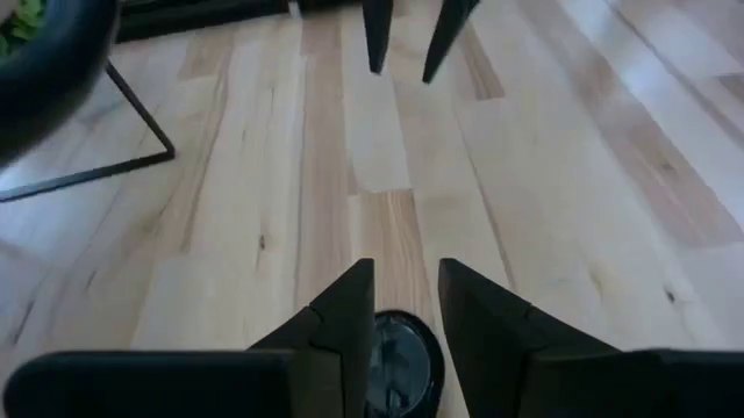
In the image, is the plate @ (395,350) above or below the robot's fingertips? The plate @ (395,350) appears below the robot's fingertips in the image.
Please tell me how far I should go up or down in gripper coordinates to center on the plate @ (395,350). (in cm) Move 7.1 cm down.
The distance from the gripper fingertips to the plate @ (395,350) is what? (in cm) Close to 9.0 cm.
